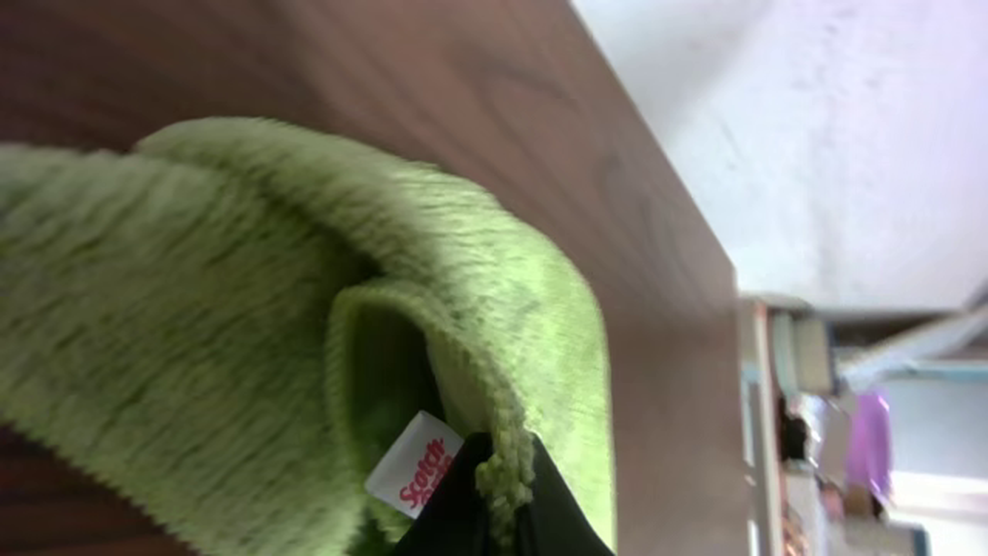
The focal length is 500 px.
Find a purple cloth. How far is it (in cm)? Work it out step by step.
Pixel: (869, 454)
Opposite edges: (868, 393), (868, 487)
Apparent size = 487 - 393 = 94 px
Physical size ≈ 25.7 cm
Depth = focal length * physical size / apparent size = 500 * 25.7 / 94 = 136.7 cm
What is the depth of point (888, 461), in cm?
152.4
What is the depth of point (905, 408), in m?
2.61
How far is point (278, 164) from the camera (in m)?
0.10
